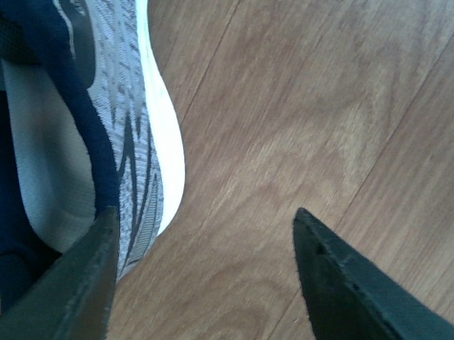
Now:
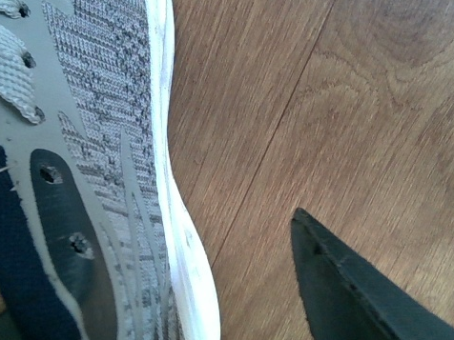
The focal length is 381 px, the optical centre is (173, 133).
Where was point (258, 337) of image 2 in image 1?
[215, 184]
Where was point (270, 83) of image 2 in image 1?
out of view
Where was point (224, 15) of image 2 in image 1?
out of view
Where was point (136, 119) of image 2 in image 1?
out of view
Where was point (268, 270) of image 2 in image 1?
[224, 129]
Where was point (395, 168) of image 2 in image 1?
[322, 47]
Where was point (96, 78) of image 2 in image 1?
out of view
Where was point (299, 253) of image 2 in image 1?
on the gripper
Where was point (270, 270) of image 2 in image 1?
[225, 128]
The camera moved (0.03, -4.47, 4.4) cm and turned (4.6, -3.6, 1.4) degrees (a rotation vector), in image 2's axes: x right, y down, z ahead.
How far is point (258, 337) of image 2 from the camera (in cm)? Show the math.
In image 1: (215, 184)
Lens distortion: small
With the camera's turn undone = (215, 184) rotated by (-4.6, 3.6, -1.4) degrees = (242, 215)
Parallax in y = 215 − 337 = -122 px
Pixels from centre = 215 − 133 = 82 px
Depth = (focal length × move down − pixels from centre × move ahead) ÷ parallax = (381 × (-4.47) − 82 × 4.4) ÷ (-122) = (-1703.07 − 360.8) ÷ (-122) = -2063.87 ÷ (-122) = 16.9 cm
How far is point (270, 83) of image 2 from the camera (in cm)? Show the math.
In image 1: out of view, so can't triangulate
Estimated depth ≈ 15.1 cm
